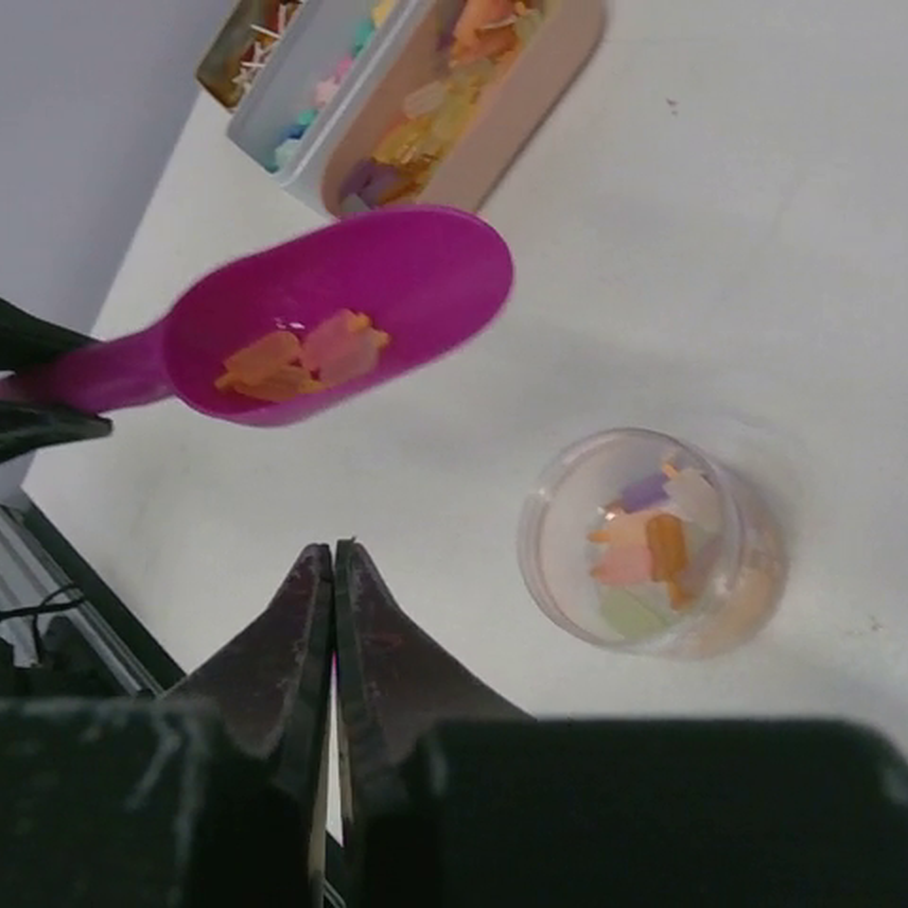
Edge to edge, how wide is the magenta scoop? I need it in centimetres.
=> 5.8 centimetres
